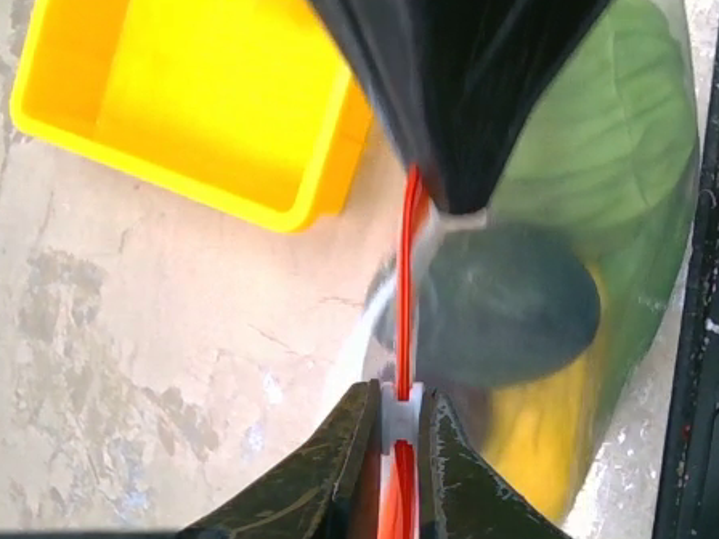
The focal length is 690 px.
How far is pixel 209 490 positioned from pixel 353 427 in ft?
1.337

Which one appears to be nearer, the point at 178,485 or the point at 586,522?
the point at 586,522

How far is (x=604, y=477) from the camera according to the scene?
36.8 centimetres

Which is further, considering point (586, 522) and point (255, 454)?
point (255, 454)

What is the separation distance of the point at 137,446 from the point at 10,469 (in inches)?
5.25

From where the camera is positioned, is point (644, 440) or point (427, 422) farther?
point (644, 440)

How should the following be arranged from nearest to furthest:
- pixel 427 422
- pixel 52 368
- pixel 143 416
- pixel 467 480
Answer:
pixel 467 480, pixel 427 422, pixel 143 416, pixel 52 368

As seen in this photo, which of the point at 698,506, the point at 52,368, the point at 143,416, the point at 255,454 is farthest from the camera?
the point at 52,368

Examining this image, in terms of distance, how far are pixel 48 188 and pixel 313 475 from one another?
53.2 cm

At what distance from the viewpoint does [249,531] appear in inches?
3.00

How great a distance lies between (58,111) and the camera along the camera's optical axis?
0.510m

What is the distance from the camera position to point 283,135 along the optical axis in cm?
46.4

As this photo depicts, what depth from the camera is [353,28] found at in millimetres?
125

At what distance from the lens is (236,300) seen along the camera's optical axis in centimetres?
48.2

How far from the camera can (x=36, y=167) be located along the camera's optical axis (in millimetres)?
571

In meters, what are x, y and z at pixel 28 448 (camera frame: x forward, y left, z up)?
(0.570, 0.258, -0.141)

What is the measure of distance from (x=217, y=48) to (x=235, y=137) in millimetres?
63

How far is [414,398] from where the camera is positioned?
13.6 cm

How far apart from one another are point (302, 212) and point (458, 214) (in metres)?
0.238

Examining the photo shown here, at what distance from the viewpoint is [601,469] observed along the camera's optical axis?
1.210 feet

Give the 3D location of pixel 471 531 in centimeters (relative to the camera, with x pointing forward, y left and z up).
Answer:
(7.5, -1.2, -2.9)

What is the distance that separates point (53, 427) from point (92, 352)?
71 millimetres

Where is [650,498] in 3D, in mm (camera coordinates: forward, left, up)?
(356, -158, -124)
